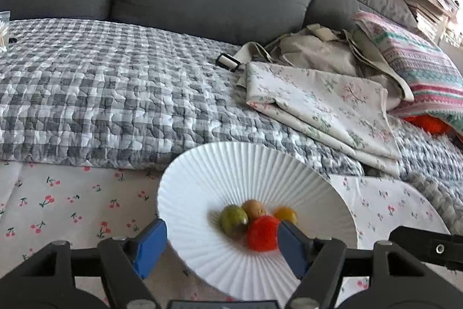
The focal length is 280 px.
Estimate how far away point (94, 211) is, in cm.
26.0
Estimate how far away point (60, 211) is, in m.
0.249
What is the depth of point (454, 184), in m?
0.396
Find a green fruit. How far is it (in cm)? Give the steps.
Position in the image: (233, 217)
Edge pixels: (228, 236), (238, 206)
Size in pixels = sqrt((238 - 228)^2 + (236 - 206)^2) = 32 px
Actual size: about 3.2 cm
Distance from the camera = focal length * actual size / size in pixels = 280 * 3.2 / 32 = 28.0 cm
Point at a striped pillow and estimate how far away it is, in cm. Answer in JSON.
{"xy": [442, 94], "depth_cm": 50.6}
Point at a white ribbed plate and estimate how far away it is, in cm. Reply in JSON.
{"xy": [210, 177], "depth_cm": 31.5}
